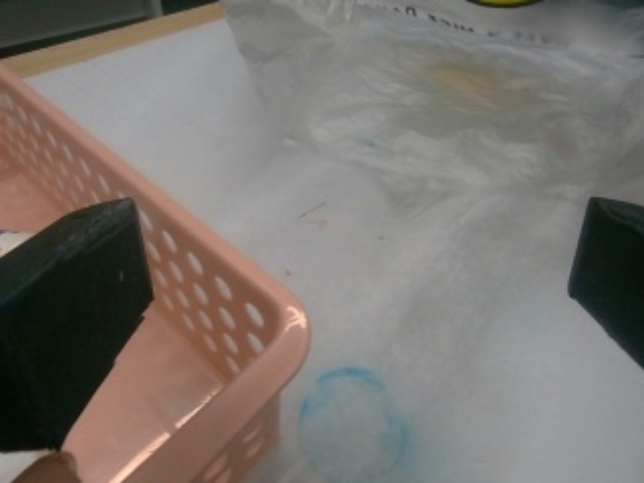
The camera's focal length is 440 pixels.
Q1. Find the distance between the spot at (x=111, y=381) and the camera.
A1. roughly 18.9 cm

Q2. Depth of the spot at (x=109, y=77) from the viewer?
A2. roughly 38.5 cm

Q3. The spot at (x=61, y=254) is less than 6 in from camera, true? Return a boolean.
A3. true

